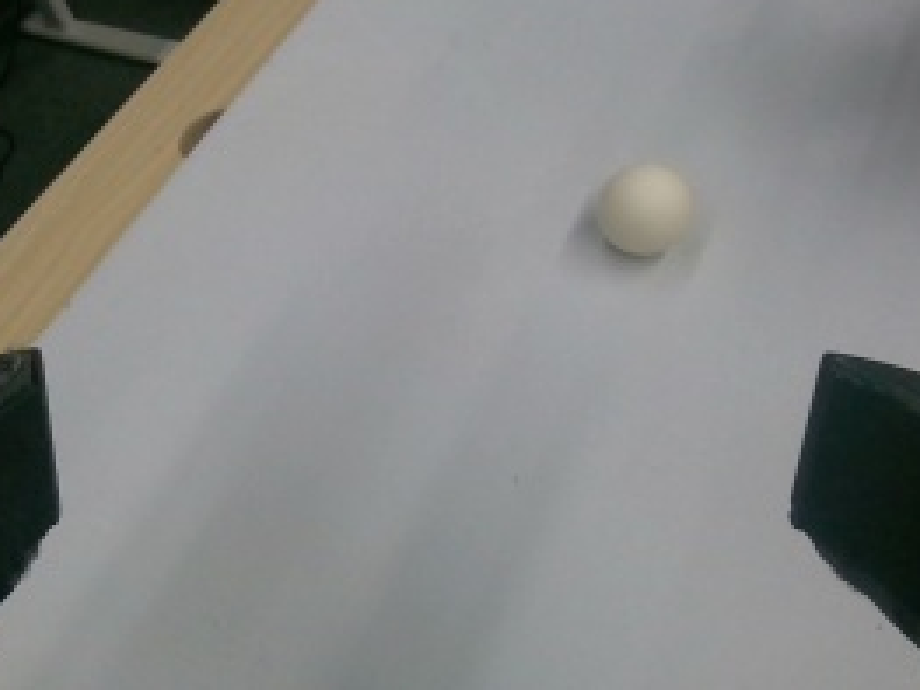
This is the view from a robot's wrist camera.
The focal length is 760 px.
Question: Find the distance between the white ball @ (x=645, y=208) and the camera. I need it in cm. Tell me briefly.
Answer: Looking through the camera, the white ball @ (x=645, y=208) is about 31.9 cm away.

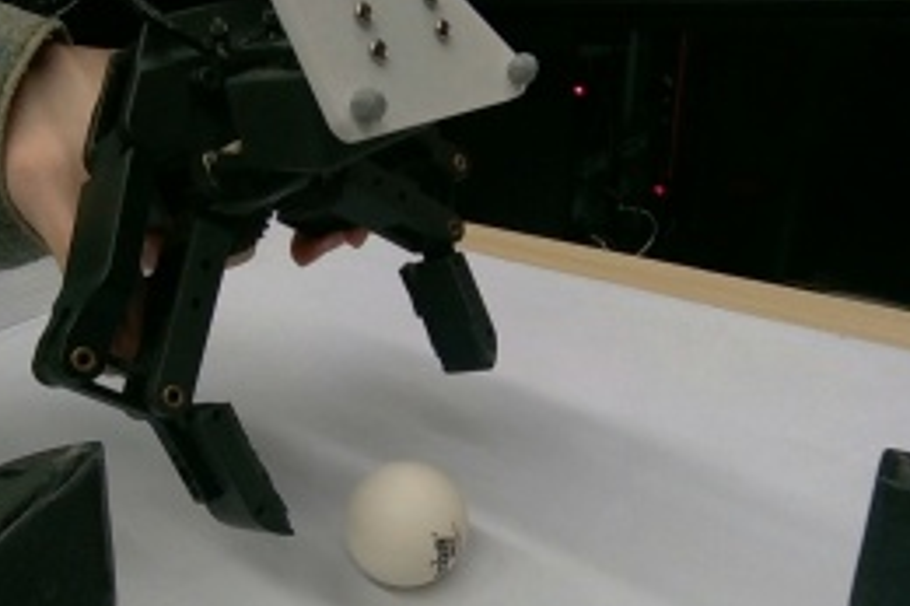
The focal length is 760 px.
Question: Find the distance between the ball @ (x=411, y=523) and the camera. I need it in cm. Tell me briefly.
Answer: Looking through the camera, the ball @ (x=411, y=523) is about 22.9 cm away.

